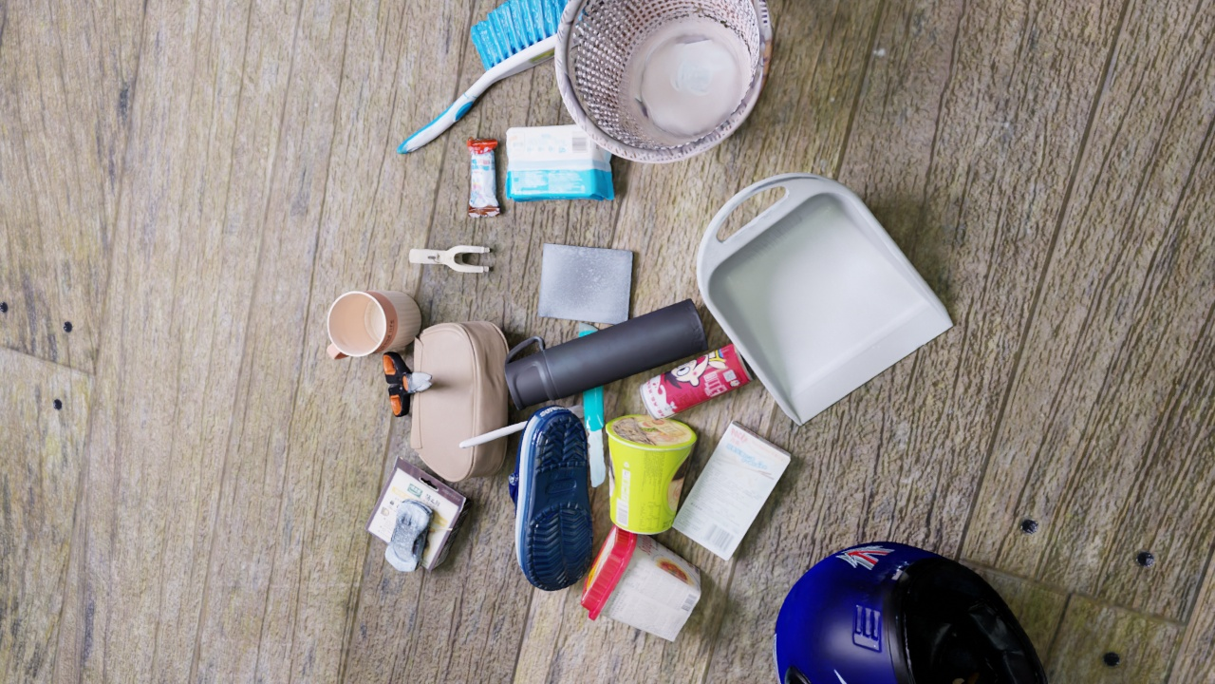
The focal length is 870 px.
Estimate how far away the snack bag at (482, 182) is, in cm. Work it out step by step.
Edges: (483, 139), (484, 216)
Actual size ≈ 10.1 cm
Size in pixels = sqrt((484 - 483)^2 + (216 - 139)^2) = 77 px
Depth = focal length * actual size / size in pixels = 870 * 10.1 / 77 = 114.1 cm
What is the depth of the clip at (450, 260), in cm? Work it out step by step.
Edges: (409, 262), (488, 266)
Actual size ≈ 10.3 cm
Size in pixels = sqrt((488 - 409)^2 + (266 - 262)^2) = 79 px
Depth = focal length * actual size / size in pixels = 870 * 10.3 / 79 = 113.4 cm
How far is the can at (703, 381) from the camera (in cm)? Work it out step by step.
Edges: (643, 404), (744, 360)
Actual size ≈ 13.5 cm
Size in pixels = sqrt((744 - 643)^2 + (404 - 360)^2) = 110 px
Depth = focal length * actual size / size in pixels = 870 * 13.5 / 110 = 106.8 cm
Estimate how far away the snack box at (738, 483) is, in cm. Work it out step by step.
Edges: (762, 438), (700, 545)
Actual size ≈ 15.5 cm
Size in pixels = sqrt((762 - 700)^2 + (545 - 438)^2) = 124 px
Depth = focal length * actual size / size in pixels = 870 * 15.5 / 124 = 108.8 cm
